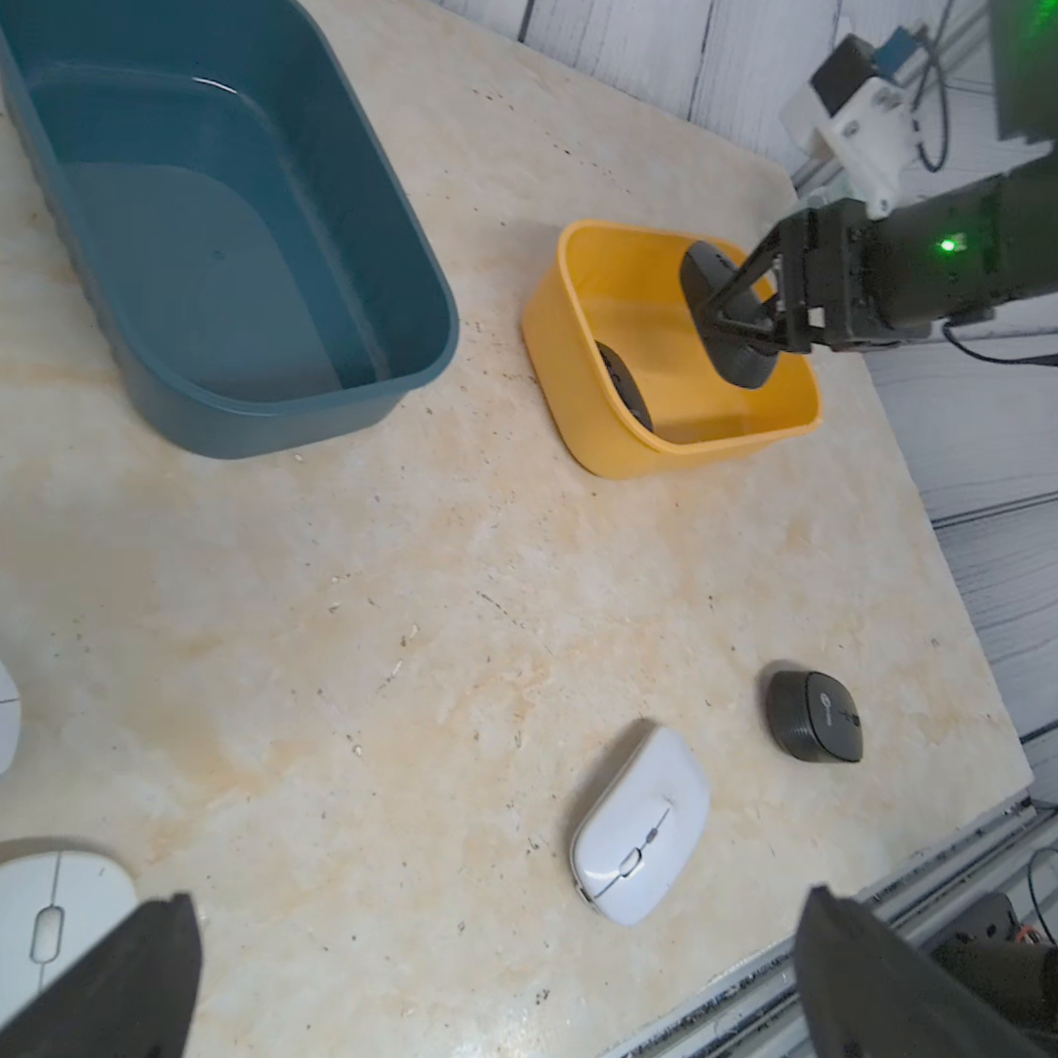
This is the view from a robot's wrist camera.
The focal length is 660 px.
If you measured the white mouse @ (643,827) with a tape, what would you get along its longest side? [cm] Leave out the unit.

9.7

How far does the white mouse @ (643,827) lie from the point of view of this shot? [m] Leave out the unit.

0.344

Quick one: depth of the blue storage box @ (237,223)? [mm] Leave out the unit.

361

